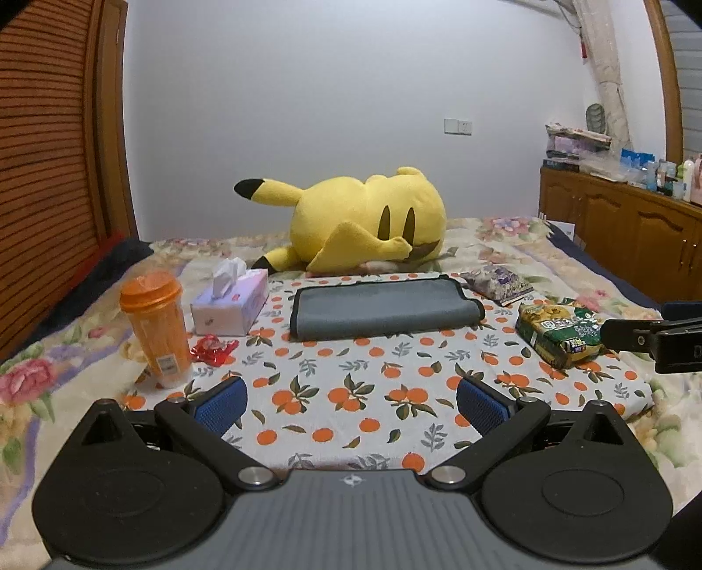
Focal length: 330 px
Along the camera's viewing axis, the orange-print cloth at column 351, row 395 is 36.5 cm out.
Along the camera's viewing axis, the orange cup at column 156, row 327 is 32.8 cm out.
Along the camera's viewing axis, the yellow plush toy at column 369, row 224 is 74.5 cm out.
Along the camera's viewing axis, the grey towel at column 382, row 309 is 52.0 cm out.
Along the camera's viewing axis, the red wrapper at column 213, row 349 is 43.0 cm out.
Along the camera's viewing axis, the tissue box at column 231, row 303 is 46.7 cm out.
